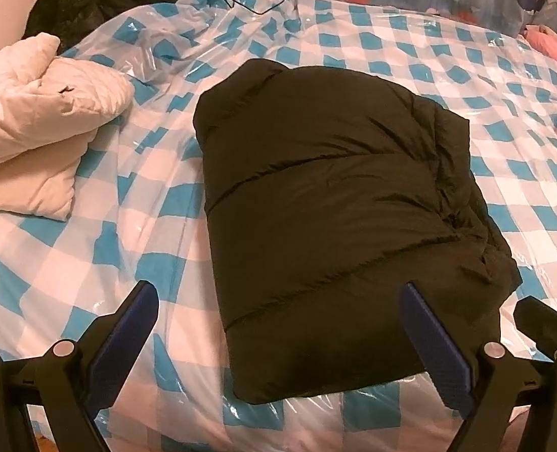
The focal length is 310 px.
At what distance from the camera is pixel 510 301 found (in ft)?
1.01

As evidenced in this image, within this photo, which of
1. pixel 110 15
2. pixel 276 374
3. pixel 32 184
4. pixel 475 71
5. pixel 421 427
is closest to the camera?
pixel 276 374

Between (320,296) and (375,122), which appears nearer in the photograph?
(320,296)

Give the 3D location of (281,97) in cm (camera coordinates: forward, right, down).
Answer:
(30.5, 0.3, -13.3)

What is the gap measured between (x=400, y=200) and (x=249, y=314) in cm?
14.6

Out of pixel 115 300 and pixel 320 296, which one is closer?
pixel 320 296

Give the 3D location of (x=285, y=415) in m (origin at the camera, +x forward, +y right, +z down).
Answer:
(0.253, 0.007, 0.178)

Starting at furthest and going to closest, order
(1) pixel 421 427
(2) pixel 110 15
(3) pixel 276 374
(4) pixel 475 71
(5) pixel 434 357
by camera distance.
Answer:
(4) pixel 475 71 → (2) pixel 110 15 → (1) pixel 421 427 → (3) pixel 276 374 → (5) pixel 434 357

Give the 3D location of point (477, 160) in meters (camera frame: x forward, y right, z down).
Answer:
(0.478, 0.363, -0.111)

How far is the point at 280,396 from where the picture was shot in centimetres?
20.1

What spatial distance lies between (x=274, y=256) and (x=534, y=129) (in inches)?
29.00

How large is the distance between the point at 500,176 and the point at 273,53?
0.57 m

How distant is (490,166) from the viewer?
47.0 cm

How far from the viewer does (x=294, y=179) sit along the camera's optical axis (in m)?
0.25

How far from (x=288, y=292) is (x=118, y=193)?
0.29 metres

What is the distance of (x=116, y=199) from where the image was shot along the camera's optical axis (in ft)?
1.22

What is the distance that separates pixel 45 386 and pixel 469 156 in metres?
0.38

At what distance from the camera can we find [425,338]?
89mm

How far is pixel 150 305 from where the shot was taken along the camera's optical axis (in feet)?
0.34

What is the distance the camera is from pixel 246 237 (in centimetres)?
24.9

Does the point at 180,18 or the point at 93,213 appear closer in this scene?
the point at 93,213

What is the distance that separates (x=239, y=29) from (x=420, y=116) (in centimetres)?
55.5

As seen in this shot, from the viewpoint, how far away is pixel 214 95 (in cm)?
36.3
